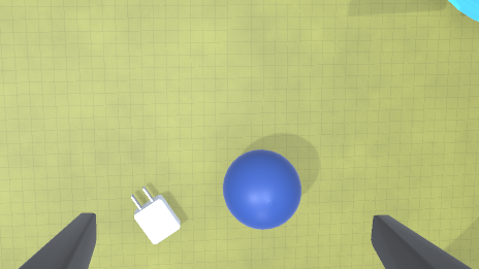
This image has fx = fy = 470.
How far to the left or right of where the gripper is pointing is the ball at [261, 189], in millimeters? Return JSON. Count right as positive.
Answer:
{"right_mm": 41}
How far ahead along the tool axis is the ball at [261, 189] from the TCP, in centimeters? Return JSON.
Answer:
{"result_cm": 21.5}
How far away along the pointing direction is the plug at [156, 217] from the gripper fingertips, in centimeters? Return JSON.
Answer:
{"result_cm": 25.5}
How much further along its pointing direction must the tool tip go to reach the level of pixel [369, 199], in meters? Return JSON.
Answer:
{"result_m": 0.282}
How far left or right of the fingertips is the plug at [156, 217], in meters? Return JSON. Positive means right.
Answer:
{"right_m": -0.046}
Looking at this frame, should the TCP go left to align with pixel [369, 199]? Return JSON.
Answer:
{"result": false}
